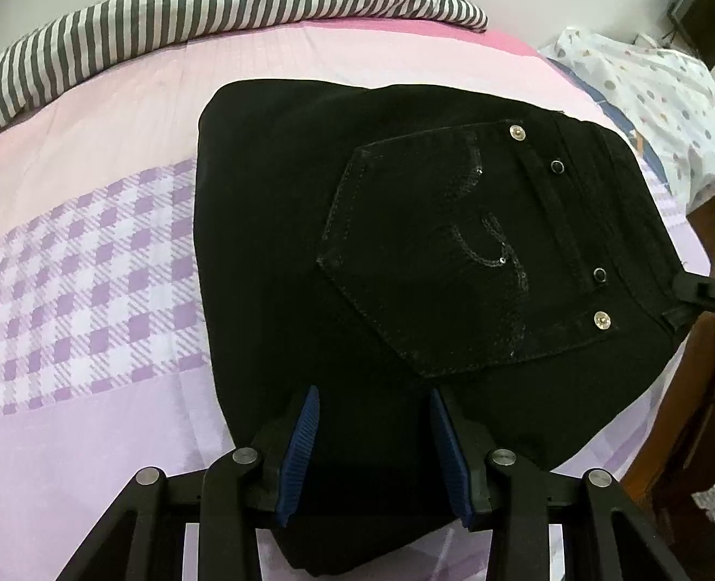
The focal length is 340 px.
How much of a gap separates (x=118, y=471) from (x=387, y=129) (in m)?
0.207

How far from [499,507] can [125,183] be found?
0.250 meters

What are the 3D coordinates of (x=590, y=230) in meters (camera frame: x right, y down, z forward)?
(0.126, -0.034, 0.148)

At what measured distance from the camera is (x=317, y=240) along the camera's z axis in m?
0.133

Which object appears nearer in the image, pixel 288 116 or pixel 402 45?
pixel 288 116

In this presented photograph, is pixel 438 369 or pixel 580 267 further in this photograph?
pixel 580 267

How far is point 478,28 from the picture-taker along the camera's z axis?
1.428 feet

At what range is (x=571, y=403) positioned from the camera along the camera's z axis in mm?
119

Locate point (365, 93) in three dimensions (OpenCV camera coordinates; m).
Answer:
(0.003, -0.103, 0.154)

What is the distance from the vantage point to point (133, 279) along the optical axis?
0.482 ft

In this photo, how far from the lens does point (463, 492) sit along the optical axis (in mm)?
68

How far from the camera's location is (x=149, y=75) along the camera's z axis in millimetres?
237

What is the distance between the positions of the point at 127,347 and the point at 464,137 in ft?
0.647

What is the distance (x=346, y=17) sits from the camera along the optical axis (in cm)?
36.0

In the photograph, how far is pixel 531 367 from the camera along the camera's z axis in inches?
4.95

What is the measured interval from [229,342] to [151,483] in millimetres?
70

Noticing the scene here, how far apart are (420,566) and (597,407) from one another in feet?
0.344

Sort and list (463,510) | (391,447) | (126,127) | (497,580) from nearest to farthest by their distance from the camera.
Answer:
(497,580) < (463,510) < (391,447) < (126,127)

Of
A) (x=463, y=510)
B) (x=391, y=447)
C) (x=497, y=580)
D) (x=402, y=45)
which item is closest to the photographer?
(x=497, y=580)

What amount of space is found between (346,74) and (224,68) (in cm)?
11.7

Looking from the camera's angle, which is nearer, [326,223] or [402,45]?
[326,223]

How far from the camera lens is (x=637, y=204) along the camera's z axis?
5.94 inches

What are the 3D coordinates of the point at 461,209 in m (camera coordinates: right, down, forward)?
(0.047, -0.037, 0.145)
